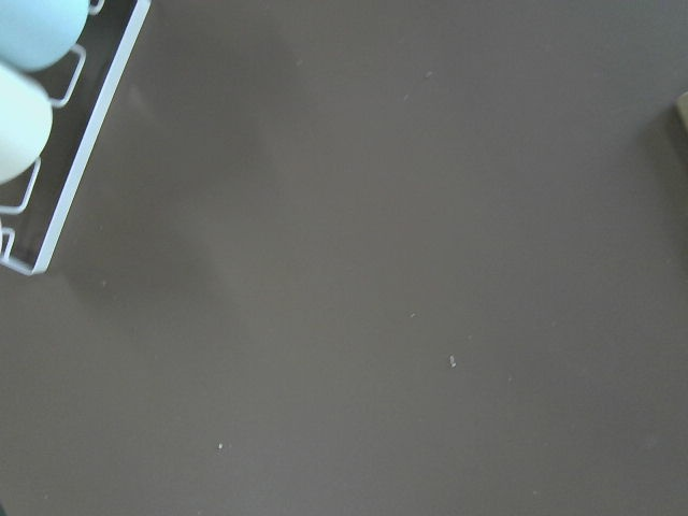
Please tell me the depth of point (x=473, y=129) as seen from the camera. 35.2 centimetres.
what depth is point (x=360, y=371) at 37.1 centimetres.
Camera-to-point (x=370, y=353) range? 37.0 centimetres.
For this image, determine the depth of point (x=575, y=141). 34.6 centimetres.
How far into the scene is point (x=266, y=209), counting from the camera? 37.0 centimetres.
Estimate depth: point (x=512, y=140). 35.0 centimetres.
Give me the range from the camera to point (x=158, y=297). 38.2 centimetres.
